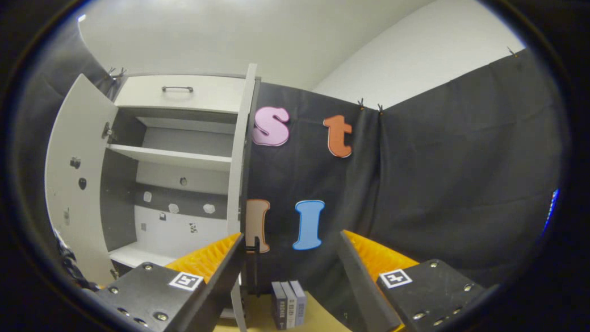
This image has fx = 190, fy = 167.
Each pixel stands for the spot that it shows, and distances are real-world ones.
Measure the spot at pixel x=346, y=129 to the spot at pixel x=360, y=132, straight line.

Straight line: 99 millimetres.

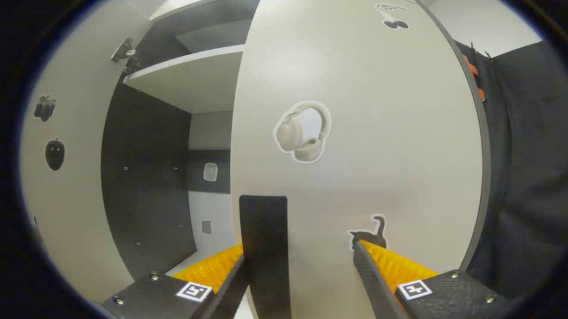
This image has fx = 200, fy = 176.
Measure the spot at pixel x=331, y=302 to the spot at pixel x=404, y=200, straight line.

Straight line: 132 millimetres.

